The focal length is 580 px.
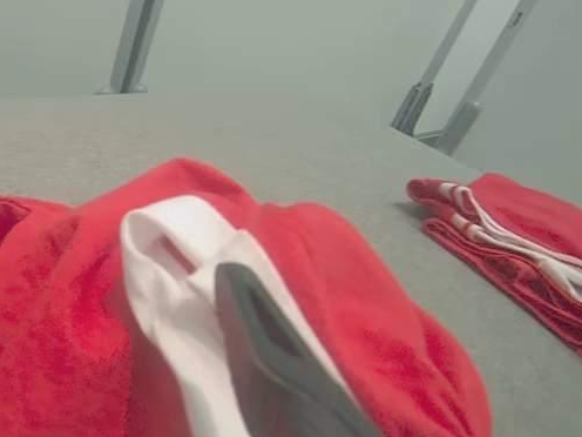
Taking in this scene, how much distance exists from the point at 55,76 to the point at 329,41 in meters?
0.62

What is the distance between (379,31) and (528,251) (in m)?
0.99

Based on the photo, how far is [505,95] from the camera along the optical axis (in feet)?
4.77

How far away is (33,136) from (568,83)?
1.26 meters

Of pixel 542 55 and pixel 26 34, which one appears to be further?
pixel 542 55

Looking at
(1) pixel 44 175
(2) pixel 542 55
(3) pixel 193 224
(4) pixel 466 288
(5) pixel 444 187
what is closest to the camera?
(3) pixel 193 224

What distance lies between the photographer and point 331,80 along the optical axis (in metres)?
1.31

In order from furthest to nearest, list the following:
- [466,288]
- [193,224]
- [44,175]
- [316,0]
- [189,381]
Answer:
[316,0], [466,288], [44,175], [193,224], [189,381]

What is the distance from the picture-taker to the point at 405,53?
4.816 feet

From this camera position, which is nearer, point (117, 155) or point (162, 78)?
point (117, 155)

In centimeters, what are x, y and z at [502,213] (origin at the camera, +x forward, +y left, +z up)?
(45.9, -14.1, 0.3)

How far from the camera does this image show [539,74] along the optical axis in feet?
4.60

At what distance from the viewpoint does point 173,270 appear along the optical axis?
139 mm

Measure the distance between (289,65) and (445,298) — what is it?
869 mm

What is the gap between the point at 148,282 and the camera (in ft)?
0.44

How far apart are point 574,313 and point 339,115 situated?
0.958 feet

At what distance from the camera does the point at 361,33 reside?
1.28 metres

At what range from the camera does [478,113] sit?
4.910 feet

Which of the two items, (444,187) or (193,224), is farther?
(444,187)

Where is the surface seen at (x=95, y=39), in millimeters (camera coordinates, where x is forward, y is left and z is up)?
(776, 266, 253)

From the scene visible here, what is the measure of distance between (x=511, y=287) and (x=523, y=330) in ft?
0.13

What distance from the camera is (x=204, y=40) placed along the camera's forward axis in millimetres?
953

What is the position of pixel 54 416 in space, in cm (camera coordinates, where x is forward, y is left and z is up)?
(13.4, 5.8, -5.0)
